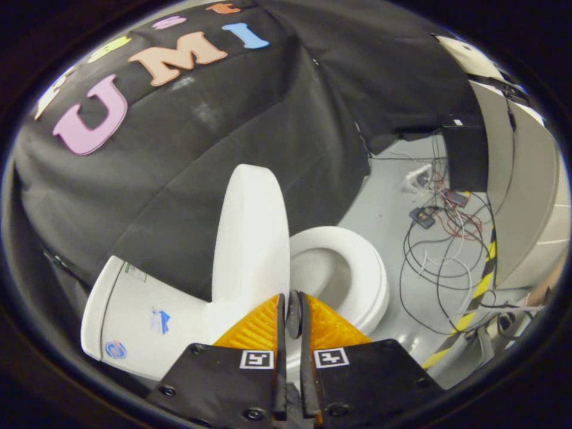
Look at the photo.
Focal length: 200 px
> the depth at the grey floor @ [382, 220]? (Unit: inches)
Approximately 32.5 in.
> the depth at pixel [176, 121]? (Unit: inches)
Approximately 20.5 in.
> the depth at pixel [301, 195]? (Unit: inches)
Approximately 35.1 in.
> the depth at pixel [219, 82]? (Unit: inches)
Approximately 21.8 in.
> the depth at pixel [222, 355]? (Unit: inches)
Approximately 2.3 in.
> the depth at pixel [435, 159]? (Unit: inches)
Approximately 32.3 in.
